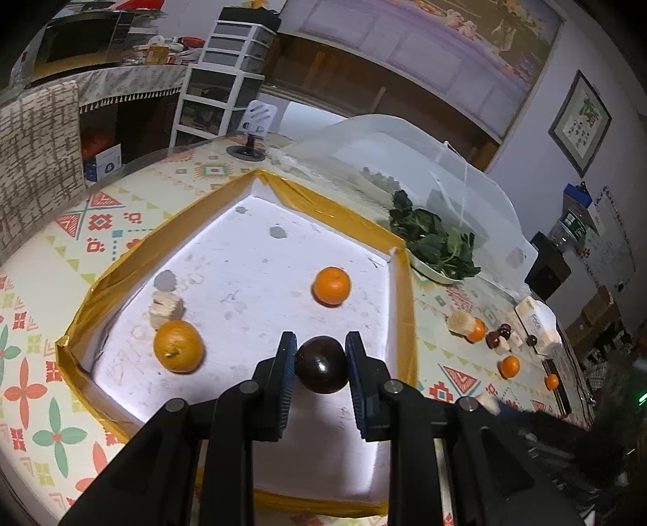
The spot at pixel column 208, row 132 sits 1175 mm from the camera.
The spot at pixel column 337, row 152 sits 486 mm from the camera.
The spot at pixel column 351, row 264 sits 312 mm from the camera.
The spot at pixel column 149, row 431 sits 52 mm from the camera.
The spot at pixel column 189, row 127 sits 1154 mm from the camera.
The spot at pixel column 309, row 419 sits 156 mm from the camera.
From the lens, the spot at pixel column 301, row 198 is about 330 mm away.
As the crow flies, the spot at pixel column 149, row 431 to the spot at pixel column 309, row 419 is 127 mm.
